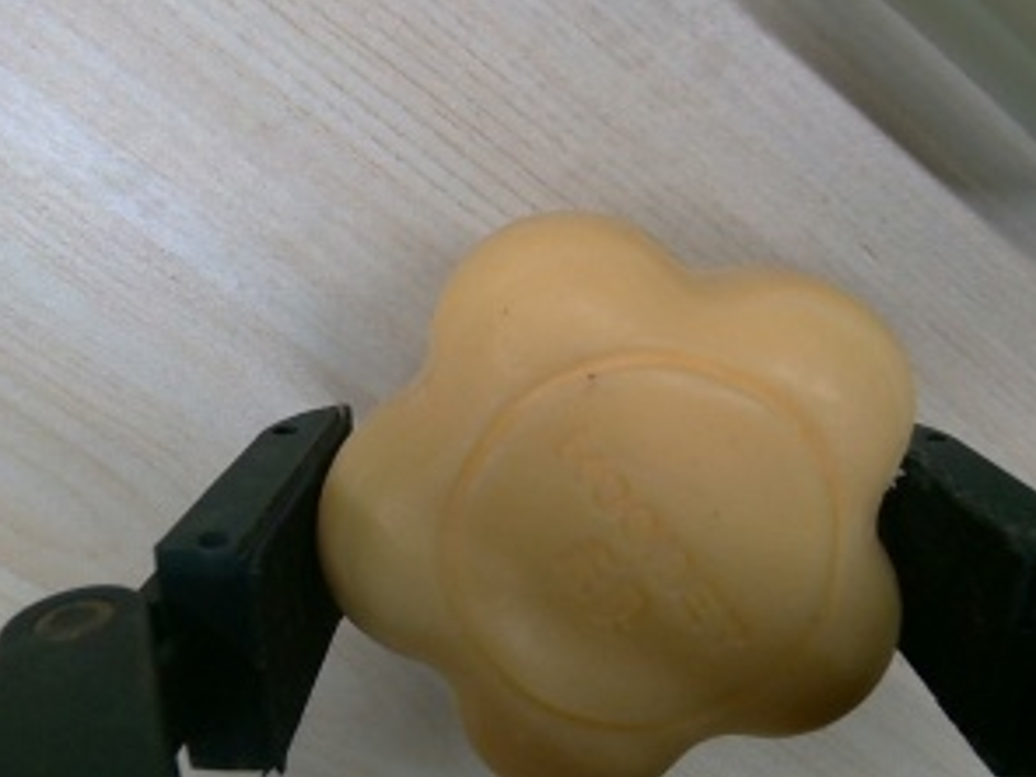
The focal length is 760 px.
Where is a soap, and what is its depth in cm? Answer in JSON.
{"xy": [600, 498], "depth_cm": 7.0}
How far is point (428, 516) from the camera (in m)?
0.074
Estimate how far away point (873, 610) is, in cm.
7.6
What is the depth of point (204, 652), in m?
0.069
